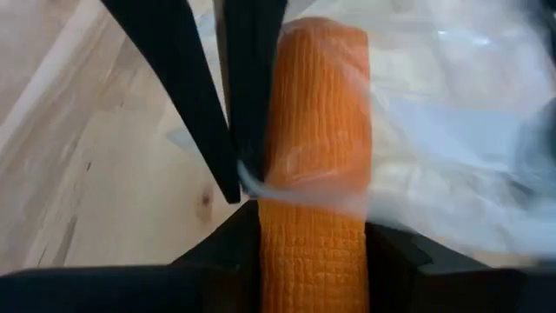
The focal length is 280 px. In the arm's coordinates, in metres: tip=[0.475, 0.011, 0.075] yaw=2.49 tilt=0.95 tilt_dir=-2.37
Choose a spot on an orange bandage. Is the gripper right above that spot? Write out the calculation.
Orange bandage: at (317, 130)
Going straight down, the gripper lands at: (306, 205)
Gap right in the picture ≈ -0.007 m (as if seen from straight overhead; perspective puts the point's pixel right of the landing spot)
Gap up in the picture ≈ 0.006 m
Picture right, in the arm's axes = (cos(yaw), sin(yaw)) = (cos(2.49), sin(2.49)) = (-0.795, 0.606)
Picture up, in the arm's axes = (-sin(yaw), cos(yaw)) = (-0.606, -0.795)
Move = gap right × picture right + gap up × picture up = -0.007 × (-0.795, 0.606) + 0.006 × (-0.606, -0.795) = (0.002, -0.009) m
Target = tip + move = (0.475, 0.011) + (0.002, -0.009) = (0.477, 0.002) m
Length of the move = √(0.002² + (-0.009)²) = 0.009 m
Lined up (within 0.02 m)? 0.009 < 0.02, so yes
